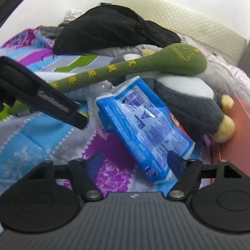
Prompt: Which has the lower depth value, the point at (73,116) or the blue tissue pack at (143,125)?
Response: point at (73,116)

Prompt: From this vantage point, how far off is the salmon-coloured box at (248,144), in centimeters? Roughly is fine. Just the number.
Response: 14

Prompt: distance camera the point at (139,25)
(Unit: centimeters) Roughly is fine. Just the number.
Response: 46

Prompt: What's the distance from my viewpoint to the point at (57,54), in centimeters? Roughly is fine. Just the number.
Response: 46

Prompt: Which of the point at (43,107) and the point at (95,36) is at the front, depth-wise?
Response: point at (43,107)

Prompt: closer to camera: the point at (184,28) or the point at (161,121)?
Response: point at (161,121)

